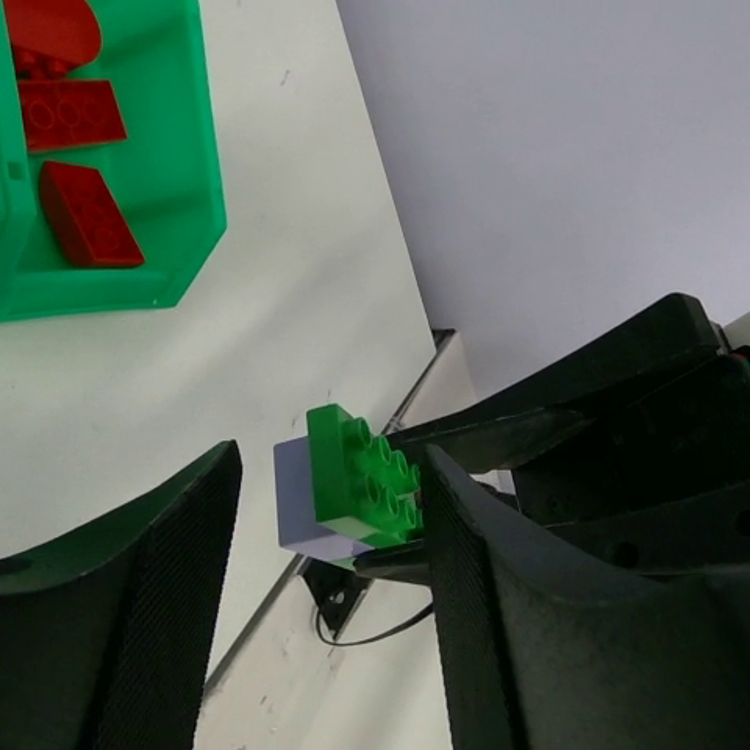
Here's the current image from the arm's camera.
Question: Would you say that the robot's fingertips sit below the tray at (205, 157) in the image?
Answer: yes

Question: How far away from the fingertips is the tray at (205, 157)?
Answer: around 228mm

